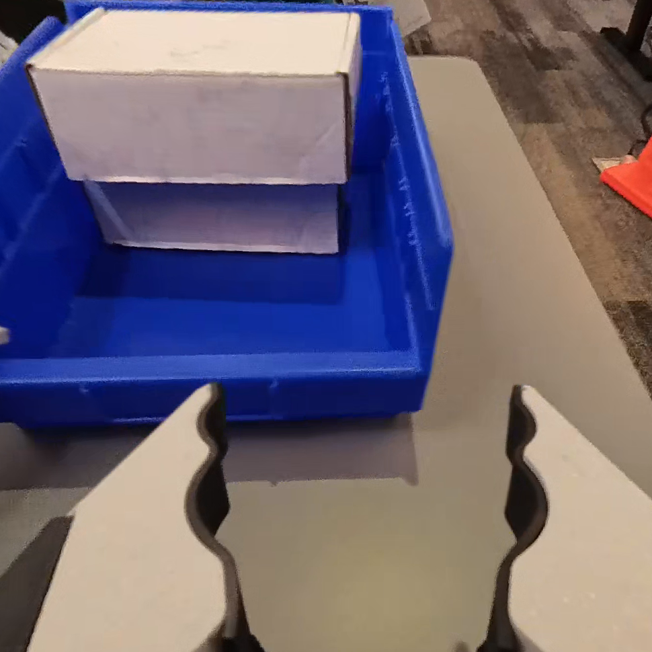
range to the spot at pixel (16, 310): 29 centimeters
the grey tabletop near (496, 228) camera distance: 40 centimeters
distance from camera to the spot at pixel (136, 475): 10 centimeters
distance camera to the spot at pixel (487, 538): 22 centimeters
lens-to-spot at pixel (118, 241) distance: 38 centimeters
